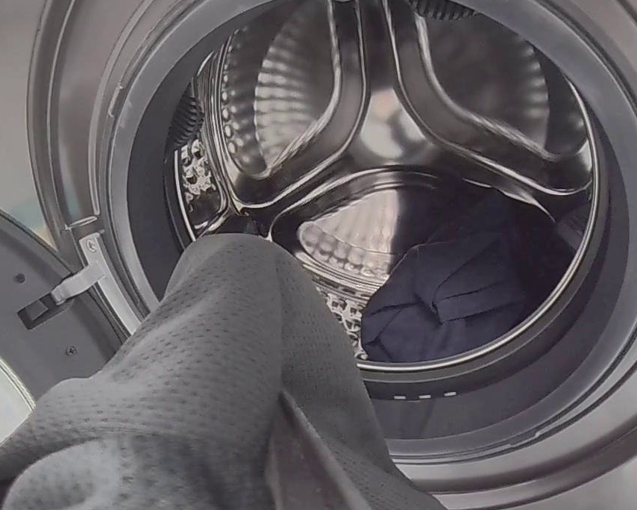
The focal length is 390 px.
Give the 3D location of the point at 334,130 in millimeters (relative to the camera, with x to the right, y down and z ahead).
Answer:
(22, -145, 448)

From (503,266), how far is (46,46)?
0.417 meters

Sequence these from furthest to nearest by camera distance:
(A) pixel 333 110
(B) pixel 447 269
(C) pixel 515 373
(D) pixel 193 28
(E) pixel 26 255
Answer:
(A) pixel 333 110, (B) pixel 447 269, (C) pixel 515 373, (E) pixel 26 255, (D) pixel 193 28

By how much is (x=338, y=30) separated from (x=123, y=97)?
302mm

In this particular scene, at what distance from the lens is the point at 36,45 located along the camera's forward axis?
0.174 meters

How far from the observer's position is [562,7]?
4.59 inches

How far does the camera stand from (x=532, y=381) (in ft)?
0.809

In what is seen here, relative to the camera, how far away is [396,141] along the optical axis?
438 millimetres

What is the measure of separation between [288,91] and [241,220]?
0.199 meters

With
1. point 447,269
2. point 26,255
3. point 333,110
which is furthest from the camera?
point 333,110

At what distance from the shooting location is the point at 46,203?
252 mm

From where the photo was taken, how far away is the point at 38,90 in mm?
196

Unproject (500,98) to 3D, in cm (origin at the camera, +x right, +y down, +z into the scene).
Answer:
(20.6, -16.1, 39.6)

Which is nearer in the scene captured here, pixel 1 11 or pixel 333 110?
pixel 1 11

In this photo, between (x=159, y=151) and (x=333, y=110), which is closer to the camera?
(x=159, y=151)

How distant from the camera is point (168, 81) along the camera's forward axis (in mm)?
180

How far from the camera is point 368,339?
44.0 cm

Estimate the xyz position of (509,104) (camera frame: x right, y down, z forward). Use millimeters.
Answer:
(217, -155, 399)

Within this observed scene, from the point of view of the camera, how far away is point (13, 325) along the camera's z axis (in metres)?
0.223

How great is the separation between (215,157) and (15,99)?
1.094 feet

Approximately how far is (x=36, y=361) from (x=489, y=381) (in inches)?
12.93

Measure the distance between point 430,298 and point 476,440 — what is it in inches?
6.04

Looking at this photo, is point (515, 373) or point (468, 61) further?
point (468, 61)
